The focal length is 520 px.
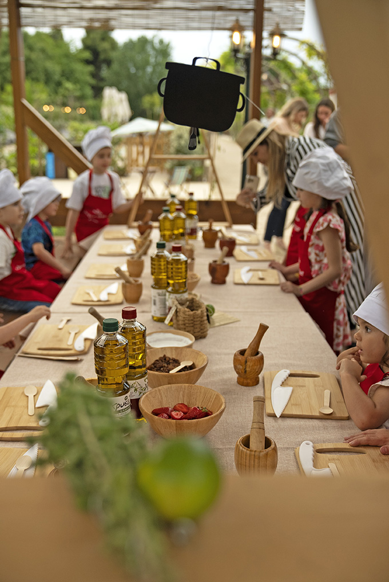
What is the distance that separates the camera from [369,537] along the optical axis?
442 mm

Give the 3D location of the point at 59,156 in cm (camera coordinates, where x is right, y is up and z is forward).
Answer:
(-118, 118, 454)

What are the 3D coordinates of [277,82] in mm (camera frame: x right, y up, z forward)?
(1990, 4998, 12352)

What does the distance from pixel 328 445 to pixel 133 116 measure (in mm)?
19677

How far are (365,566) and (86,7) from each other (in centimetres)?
484

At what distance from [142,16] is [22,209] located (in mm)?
2426

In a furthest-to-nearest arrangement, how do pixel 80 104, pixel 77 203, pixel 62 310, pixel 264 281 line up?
1. pixel 80 104
2. pixel 77 203
3. pixel 264 281
4. pixel 62 310

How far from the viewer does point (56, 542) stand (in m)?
0.43

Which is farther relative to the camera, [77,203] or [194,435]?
[77,203]

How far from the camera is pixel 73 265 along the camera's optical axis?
12.3 feet

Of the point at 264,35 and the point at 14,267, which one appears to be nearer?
the point at 14,267

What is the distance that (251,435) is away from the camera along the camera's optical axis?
0.94 metres

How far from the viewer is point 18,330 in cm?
188

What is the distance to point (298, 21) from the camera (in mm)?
4512

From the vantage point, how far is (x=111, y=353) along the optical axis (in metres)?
1.01

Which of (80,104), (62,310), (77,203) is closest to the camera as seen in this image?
(62,310)

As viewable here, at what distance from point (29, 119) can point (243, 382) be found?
3.78 meters

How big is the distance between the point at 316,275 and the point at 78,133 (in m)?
9.78

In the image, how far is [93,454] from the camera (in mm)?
419

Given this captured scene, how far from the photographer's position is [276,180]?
132 inches

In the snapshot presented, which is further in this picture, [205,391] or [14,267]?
[14,267]

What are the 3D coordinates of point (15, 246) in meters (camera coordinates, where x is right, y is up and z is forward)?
(-0.98, 0.25, 2.83)

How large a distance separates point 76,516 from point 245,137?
131 inches
